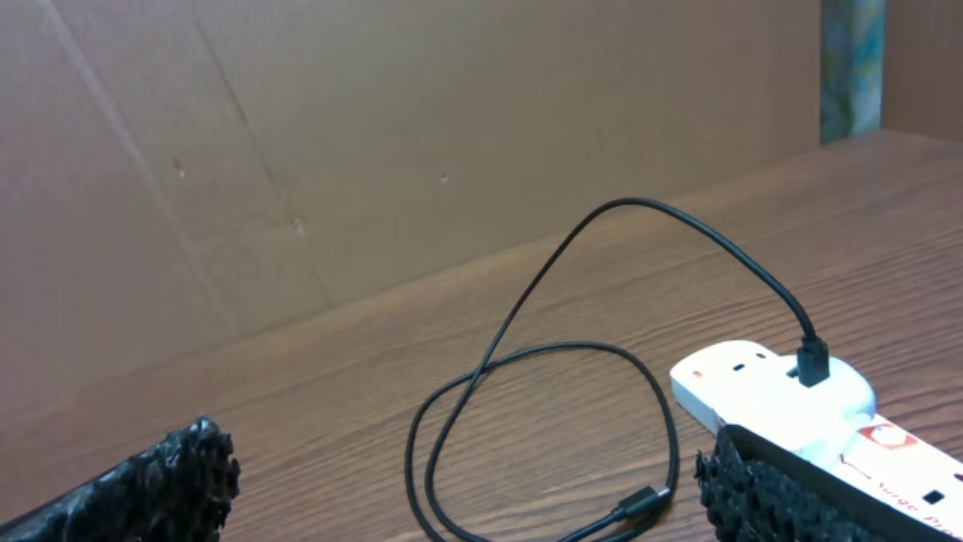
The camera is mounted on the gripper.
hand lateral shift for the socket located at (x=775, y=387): Right 151 mm.
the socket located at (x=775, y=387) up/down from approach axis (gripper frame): Down 86 mm.
